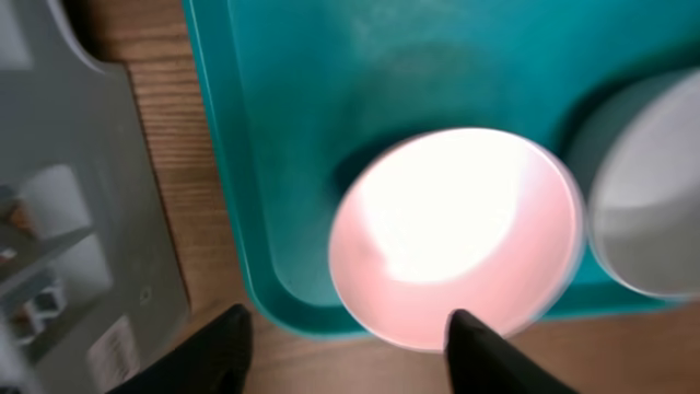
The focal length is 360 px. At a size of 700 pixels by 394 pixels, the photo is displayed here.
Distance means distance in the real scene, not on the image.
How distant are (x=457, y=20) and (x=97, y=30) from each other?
17.5 cm

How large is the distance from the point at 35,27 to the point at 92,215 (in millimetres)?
73

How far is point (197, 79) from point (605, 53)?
0.21 m

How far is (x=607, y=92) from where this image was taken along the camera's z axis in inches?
7.37

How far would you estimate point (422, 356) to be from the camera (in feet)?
0.85

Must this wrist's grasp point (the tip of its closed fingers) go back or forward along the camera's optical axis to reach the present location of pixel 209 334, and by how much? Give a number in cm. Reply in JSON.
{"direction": "back", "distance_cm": 2.1}

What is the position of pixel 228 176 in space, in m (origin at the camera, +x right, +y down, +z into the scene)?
(-0.064, -0.011, 0.184)

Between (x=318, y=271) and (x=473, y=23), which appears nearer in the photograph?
(x=473, y=23)

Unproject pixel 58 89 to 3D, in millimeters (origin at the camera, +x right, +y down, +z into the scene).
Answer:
(-114, -42, 136)

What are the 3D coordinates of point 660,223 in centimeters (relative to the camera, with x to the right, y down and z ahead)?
(18.8, 1.6, 21.4)

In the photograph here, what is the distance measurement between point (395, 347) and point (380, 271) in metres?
0.08

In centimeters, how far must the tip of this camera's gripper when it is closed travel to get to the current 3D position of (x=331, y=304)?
14.3

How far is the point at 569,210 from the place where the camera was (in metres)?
0.16

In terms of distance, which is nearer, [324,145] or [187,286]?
[324,145]

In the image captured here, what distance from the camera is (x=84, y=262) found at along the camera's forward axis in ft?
0.48

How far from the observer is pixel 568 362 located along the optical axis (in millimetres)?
268

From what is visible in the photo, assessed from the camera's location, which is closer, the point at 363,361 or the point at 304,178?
the point at 304,178

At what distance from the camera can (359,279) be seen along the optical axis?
194mm

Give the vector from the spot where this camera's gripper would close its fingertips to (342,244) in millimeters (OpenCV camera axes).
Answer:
(-3, -10, 87)

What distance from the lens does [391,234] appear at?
0.21m

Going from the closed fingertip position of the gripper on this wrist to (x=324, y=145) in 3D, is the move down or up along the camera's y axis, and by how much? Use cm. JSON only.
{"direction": "up", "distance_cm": 6.2}

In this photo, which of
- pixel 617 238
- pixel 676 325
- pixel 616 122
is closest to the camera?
pixel 616 122

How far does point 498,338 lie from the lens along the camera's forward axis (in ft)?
0.24

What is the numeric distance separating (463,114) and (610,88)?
0.08 metres

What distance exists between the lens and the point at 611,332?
25.7 cm

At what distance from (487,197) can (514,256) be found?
36 millimetres

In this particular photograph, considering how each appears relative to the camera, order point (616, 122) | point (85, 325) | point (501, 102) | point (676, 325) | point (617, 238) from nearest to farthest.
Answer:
1. point (85, 325)
2. point (616, 122)
3. point (501, 102)
4. point (617, 238)
5. point (676, 325)
